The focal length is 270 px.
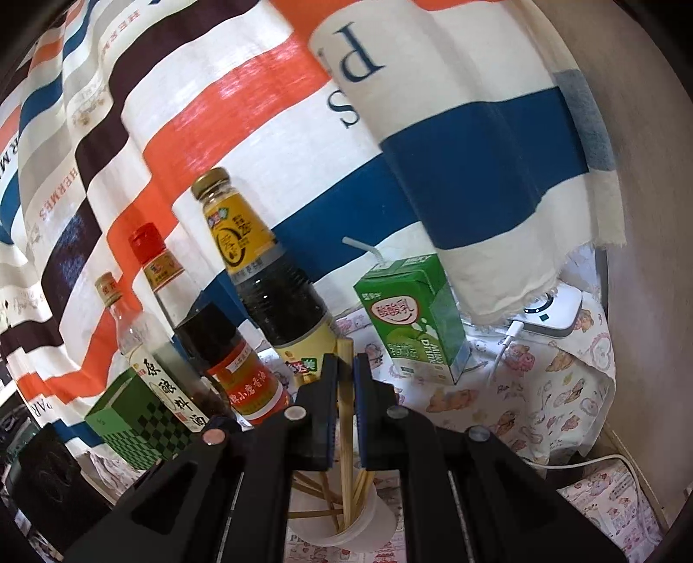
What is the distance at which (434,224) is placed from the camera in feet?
0.425

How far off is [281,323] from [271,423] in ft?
0.416

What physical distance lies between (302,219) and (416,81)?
0.146 meters

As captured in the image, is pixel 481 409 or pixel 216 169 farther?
pixel 481 409

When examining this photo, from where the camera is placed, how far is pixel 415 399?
21.5 cm

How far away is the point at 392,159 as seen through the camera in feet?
0.401

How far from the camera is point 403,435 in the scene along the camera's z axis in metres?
0.070

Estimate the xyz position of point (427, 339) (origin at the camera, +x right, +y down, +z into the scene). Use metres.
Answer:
(0.064, 0.036, 0.196)

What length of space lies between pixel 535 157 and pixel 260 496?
0.202 meters

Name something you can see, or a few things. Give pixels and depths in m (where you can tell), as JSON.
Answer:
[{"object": "green milk carton", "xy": [410, 321], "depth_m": 0.199}, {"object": "green checked box", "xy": [129, 428]}, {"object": "white cup", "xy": [372, 525]}, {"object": "white charger", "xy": [550, 312], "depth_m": 0.181}]

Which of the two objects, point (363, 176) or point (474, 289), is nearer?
point (474, 289)

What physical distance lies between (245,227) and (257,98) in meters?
0.110

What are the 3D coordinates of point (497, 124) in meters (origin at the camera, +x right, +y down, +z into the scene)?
(0.076, -0.084, 0.096)

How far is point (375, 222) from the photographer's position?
216mm

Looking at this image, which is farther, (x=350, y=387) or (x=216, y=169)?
(x=216, y=169)

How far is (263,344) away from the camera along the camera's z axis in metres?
0.274

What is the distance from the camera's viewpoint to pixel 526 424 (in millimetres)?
211

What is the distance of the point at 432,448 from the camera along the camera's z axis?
0.202 feet
